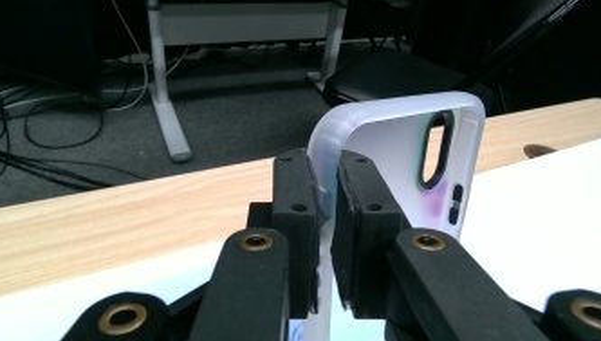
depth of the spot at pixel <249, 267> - 67 mm.
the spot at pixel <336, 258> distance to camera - 101 mm.
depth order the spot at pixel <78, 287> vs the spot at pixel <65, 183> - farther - The spot at pixel <65, 183>.
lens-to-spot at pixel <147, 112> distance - 1556 mm.
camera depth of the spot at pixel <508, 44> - 707 mm.
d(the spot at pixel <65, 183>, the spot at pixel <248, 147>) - 605 mm.
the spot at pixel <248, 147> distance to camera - 1457 mm.
